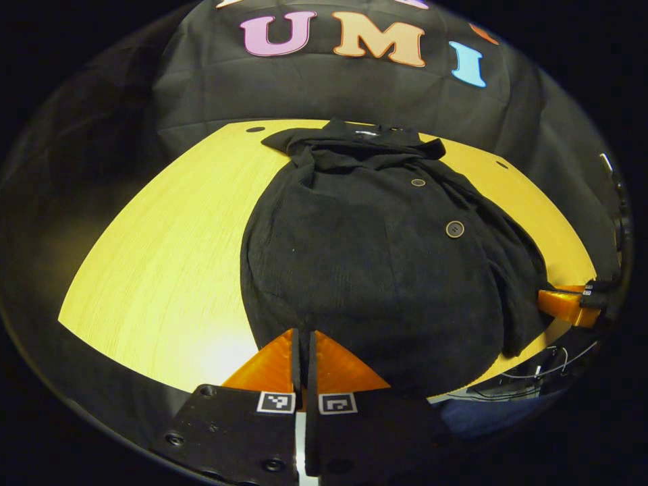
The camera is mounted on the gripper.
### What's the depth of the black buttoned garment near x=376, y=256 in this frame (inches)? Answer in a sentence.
The black buttoned garment near x=376, y=256 is at a depth of 6.9 inches.

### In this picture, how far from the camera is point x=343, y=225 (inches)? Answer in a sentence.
The z-distance from the camera to point x=343, y=225 is 7.9 inches.

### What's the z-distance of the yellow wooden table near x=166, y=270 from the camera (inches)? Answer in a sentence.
The depth of the yellow wooden table near x=166, y=270 is 6.3 inches.

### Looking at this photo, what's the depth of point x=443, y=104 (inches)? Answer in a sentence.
The camera is separated from point x=443, y=104 by 22.8 inches.

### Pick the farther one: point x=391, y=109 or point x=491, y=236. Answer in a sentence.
Comparing how far point x=391, y=109 and point x=491, y=236 are from the camera, the farther is point x=391, y=109.

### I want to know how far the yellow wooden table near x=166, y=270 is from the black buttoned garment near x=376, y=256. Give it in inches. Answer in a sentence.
A straight line from the yellow wooden table near x=166, y=270 to the black buttoned garment near x=376, y=256 would be 7.6 inches long.

